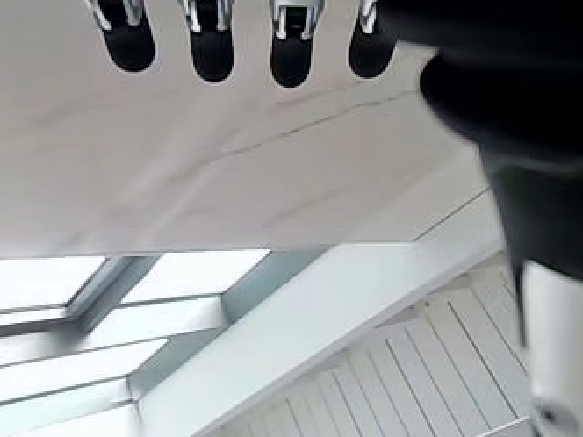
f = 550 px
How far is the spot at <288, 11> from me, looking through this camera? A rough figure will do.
Looks like 16 centimetres.

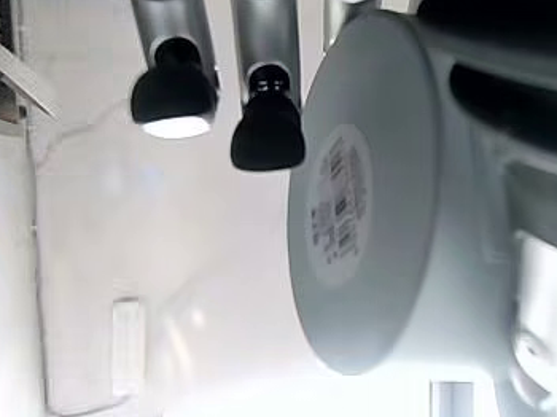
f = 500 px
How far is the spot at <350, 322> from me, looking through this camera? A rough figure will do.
Looks like 11 centimetres.

